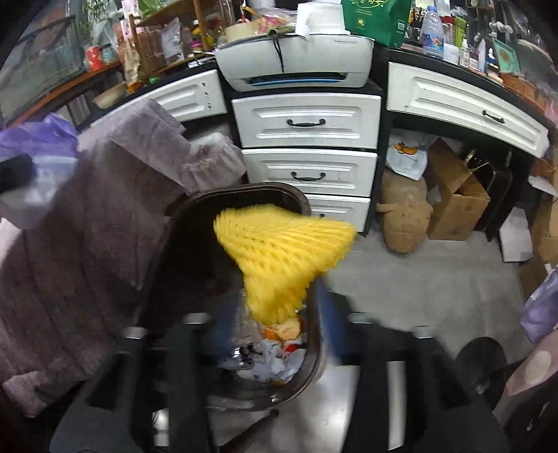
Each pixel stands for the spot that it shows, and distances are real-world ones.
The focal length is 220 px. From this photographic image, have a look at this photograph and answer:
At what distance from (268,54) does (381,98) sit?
0.318 m

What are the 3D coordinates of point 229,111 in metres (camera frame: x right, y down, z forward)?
(-0.156, -0.352, 0.583)

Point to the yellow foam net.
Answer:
(283,251)

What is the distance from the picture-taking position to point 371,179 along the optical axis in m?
0.643

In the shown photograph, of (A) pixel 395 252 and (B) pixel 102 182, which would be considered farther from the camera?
(A) pixel 395 252

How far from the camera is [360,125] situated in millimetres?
533

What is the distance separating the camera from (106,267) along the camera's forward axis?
17.3 centimetres

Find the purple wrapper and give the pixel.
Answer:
(35,146)

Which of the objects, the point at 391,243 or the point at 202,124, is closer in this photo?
the point at 202,124

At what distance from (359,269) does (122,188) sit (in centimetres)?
78.6

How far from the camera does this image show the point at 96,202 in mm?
158

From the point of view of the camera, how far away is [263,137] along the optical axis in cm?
62.8

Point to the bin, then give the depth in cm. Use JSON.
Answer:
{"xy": [195, 244], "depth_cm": 34.6}

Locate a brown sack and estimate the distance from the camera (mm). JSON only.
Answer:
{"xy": [405, 216], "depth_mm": 685}

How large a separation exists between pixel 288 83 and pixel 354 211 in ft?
1.606

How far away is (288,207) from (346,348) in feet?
0.856

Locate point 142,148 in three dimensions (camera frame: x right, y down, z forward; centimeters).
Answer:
(-18.4, -10.3, 23.1)

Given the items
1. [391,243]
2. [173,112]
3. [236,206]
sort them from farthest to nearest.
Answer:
[391,243], [173,112], [236,206]

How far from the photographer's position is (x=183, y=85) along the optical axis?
0.512m

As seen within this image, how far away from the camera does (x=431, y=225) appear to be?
0.784 meters

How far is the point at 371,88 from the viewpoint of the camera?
0.458 meters
